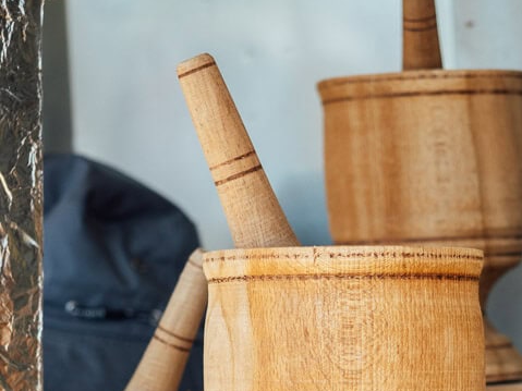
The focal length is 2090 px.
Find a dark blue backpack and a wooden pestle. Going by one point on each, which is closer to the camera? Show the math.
Dark blue backpack: pixel (106, 277), depth ≈ 151.7 cm
Wooden pestle: pixel (232, 158), depth ≈ 90.6 cm
Comparison: 90.6 < 151.7
Closer to the camera: wooden pestle
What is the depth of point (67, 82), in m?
1.70
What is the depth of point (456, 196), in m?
1.09
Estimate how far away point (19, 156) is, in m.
0.96
